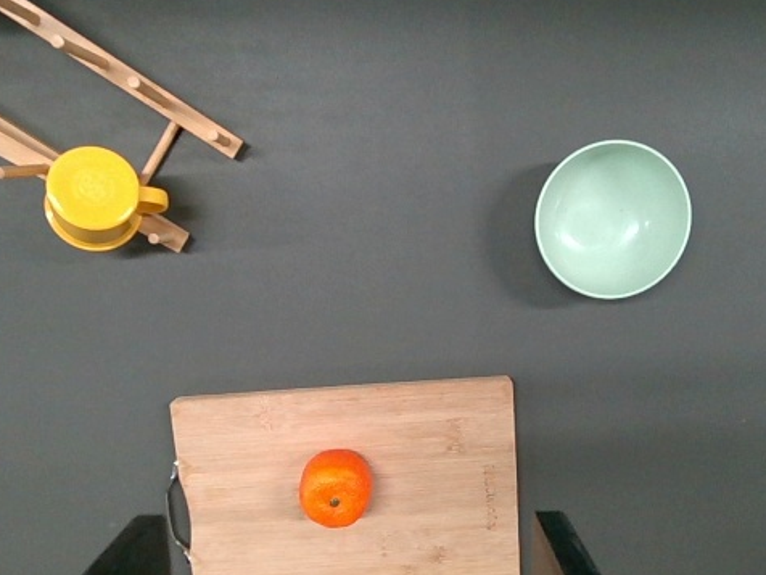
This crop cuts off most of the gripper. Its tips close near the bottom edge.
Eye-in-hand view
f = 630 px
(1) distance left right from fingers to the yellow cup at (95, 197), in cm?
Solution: That's 21.9 centimetres to the left.
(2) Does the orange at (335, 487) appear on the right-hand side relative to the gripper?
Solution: no
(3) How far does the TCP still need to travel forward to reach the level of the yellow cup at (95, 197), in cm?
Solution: Still 32.5 centimetres.
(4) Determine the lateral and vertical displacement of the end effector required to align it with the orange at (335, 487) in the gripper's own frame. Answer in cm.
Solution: Move 4.1 centimetres to the left and 12.2 centimetres down.
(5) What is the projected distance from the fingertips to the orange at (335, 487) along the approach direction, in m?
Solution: About 0.380 metres, forward only.
